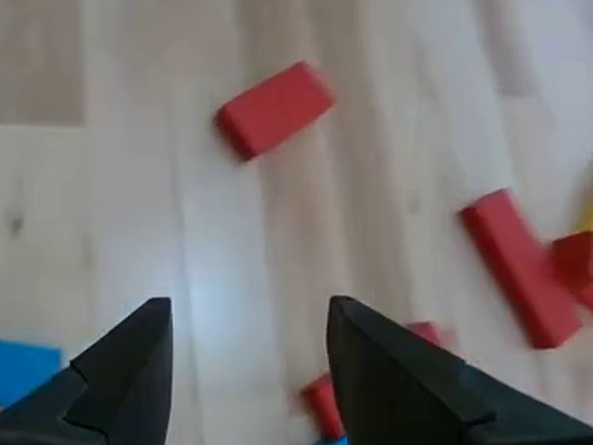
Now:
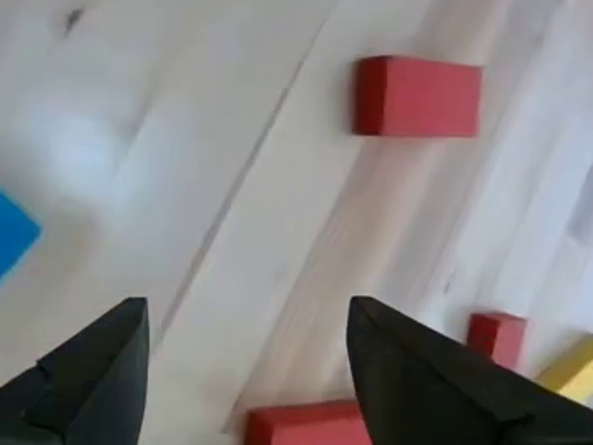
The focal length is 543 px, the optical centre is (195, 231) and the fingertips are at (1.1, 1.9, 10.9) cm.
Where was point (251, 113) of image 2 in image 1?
[162, 198]
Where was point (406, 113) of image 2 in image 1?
[267, 129]
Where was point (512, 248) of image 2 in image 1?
[454, 143]
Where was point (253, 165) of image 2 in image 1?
[185, 229]
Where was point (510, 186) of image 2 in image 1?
[412, 104]
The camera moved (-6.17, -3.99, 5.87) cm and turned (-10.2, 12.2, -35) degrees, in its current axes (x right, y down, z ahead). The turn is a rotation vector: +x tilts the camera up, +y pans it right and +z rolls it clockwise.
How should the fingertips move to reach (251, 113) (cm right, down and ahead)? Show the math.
Match in image 1: (162, 198)
Lens distortion: small
Without the rotation = (162, 198) rotated by (10.2, -12.2, 35) degrees = (104, 52)
Disparity in x = 104 - 251 = -147 px
Pixels from centre = 104 - 195 = -91 px
Depth = (focal length · move right - pixels from centre · move ahead) / disparity = (543 · (-6.17) - (-91) · 5.87) / (-147) = (-3350.31 - (-534.17)) / (-147) = -2816.14 / (-147) = 19.2 cm
Right of the camera = (x - centre x) · depth / focal length = (251 - 195) · 19.2 / 543 = 2.0 cm
Down from the camera = (y - centre y) · depth / focal length = (113 - 231) · 19.2 / 543 = -4.2 cm
From the fingertips = (right, down, depth) - fingertips = (2.0, -4.2, 19.2) - (1.1, 1.9, 10.9) = (0.9, -6.1, 8.3) cm
Between the fingers? no
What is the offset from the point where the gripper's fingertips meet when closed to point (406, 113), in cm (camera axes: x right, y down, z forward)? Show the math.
Match in image 1: (267, 129)
Lens distortion: small
Without the rotation = (267, 129) rotated by (10.2, -12.2, 35) degrees = (234, 61)
Disparity in x = 234 - 406 = -172 px
Pixels from centre = 234 - 195 = 39 px
Depth = (focal length · move right - pixels from centre · move ahead) / disparity = (543 · (-6.17) - 39 · 5.87) / (-172) = (-3350.31 - 228.93) / (-172) = -3579.24 / (-172) = 20.8 cm
Right of the camera = (x - centre x) · depth / focal length = (406 - 195) · 20.8 / 543 = 8.1 cm
Down from the camera = (y - centre y) · depth / focal length = (113 - 231) · 20.8 / 543 = -4.5 cm
From the fingertips = (right, down, depth) - fingertips = (8.1, -4.5, 20.8) - (1.1, 1.9, 10.9) = (7.0, -6.4, 9.9) cm
Between the fingers? no
